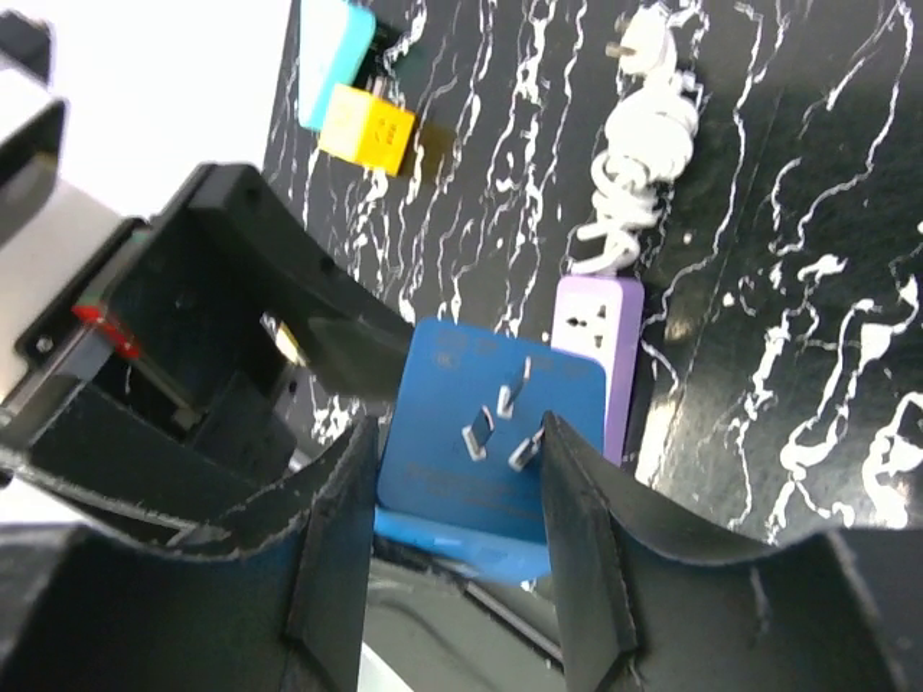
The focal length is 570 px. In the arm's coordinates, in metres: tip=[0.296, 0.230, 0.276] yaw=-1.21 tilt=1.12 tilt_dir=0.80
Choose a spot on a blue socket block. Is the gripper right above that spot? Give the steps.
Blue socket block: pixel (466, 511)
Spot straight below the gripper: (460, 425)
Gap right in the image ≈ 0.007 m
Gap up in the image ≈ -0.020 m
Image right, in the arm's axes = (cos(yaw), sin(yaw)) = (cos(-1.21), sin(-1.21)) = (0.353, -0.936)
Image up, in the arm's axes = (-sin(yaw), cos(yaw)) = (0.936, 0.353)
Move = gap right * image right + gap up * image up = 0.007 * (0.353, -0.936) + (-0.020) * (0.936, 0.353) = (-0.016, -0.014) m
Target = tip + move = (0.296, 0.230) + (-0.016, -0.014) = (0.280, 0.216) m
Length of the move = sqrt((-0.016)^2 + (-0.014)^2) = 0.021 m
Lined up (within 0.02 m)? 0.021 >= 0.02, so no
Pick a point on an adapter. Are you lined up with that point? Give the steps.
Adapter: pixel (597, 309)
Spot straight below the gripper: (460, 425)
Gap right in the image ≈ -0.075 m (measured in the arm's xy plane; from this camera angle, the point appears right of the landing spot)
Gap up in the image ≈ 0.064 m
Image right, in the arm's axes = (cos(yaw), sin(yaw)) = (cos(-1.21), sin(-1.21)) = (0.353, -0.936)
Image up, in the arm's axes = (-sin(yaw), cos(yaw)) = (0.936, 0.353)
Move = gap right * image right + gap up * image up = -0.075 * (0.353, -0.936) + 0.064 * (0.936, 0.353) = (0.033, 0.093) m
Target = tip + move = (0.296, 0.230) + (0.033, 0.093) = (0.329, 0.323) m
Length of the move = sqrt(0.033^2 + 0.093^2) = 0.099 m
Lined up (within 0.02 m)? 0.099 >= 0.02, so no
